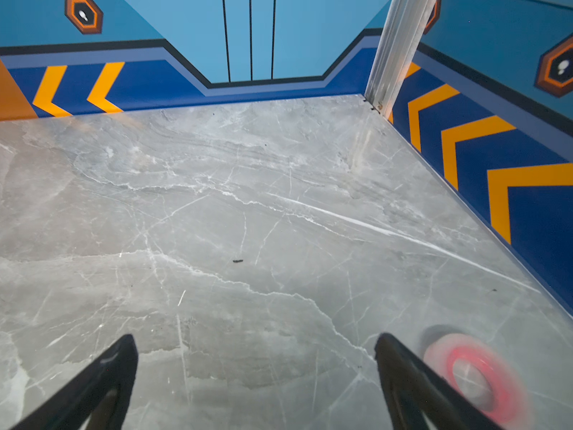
Prompt: Please tell me the depth of pixel 95,185 as seen from the camera. In centimetres, please.
Response: 24.2 cm

Prompt: Is pixel 351,332 further away from the camera than pixel 258,397?
Response: yes

Prompt: What's the depth of pixel 525,397 in this frame? In centimetres, please.
Response: 15.9 cm

Prompt: Determine whether pixel 415,228 is positioned at a distance of less than 10 cm from the camera.
Response: no

Prompt: Depth to pixel 242,221, please. In centimetres, please.
Response: 22.9 cm

Prompt: depth of pixel 61,185
In centimetres, please.
Response: 23.7 cm

